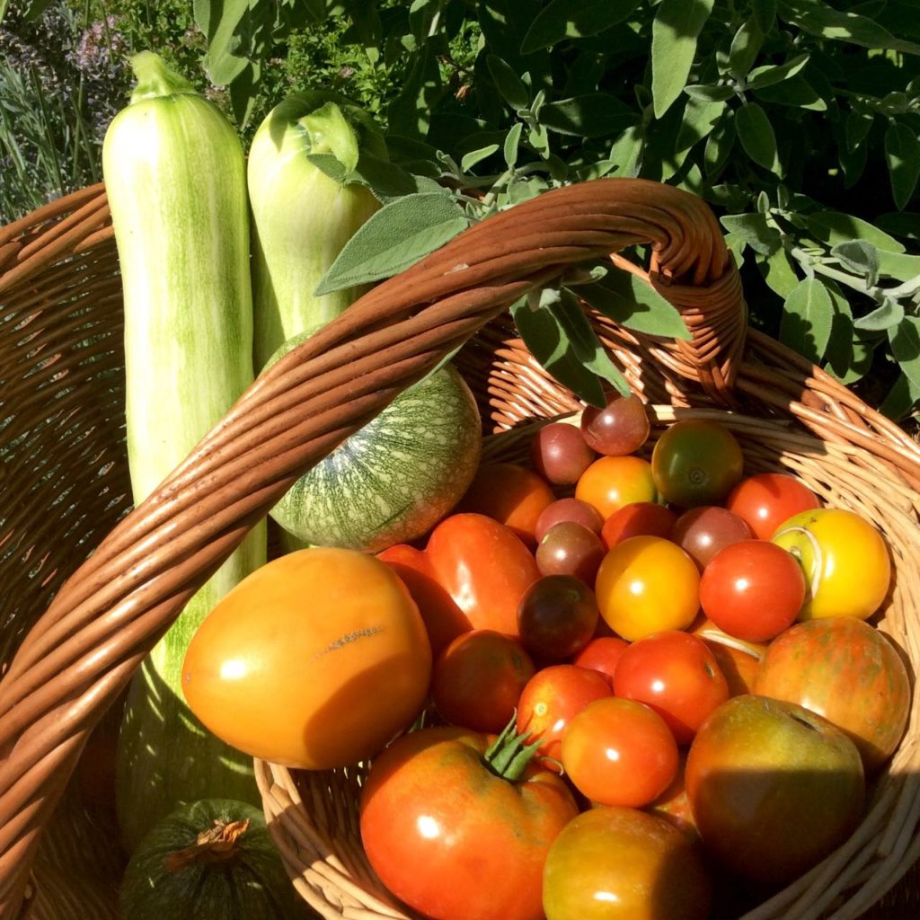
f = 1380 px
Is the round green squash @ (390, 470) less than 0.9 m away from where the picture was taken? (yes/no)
Yes.
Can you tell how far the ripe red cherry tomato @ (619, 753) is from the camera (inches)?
19.0
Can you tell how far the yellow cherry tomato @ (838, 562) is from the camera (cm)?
53.0
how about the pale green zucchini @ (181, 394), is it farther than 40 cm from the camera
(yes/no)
Yes.
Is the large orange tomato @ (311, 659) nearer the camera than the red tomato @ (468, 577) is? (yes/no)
Yes.
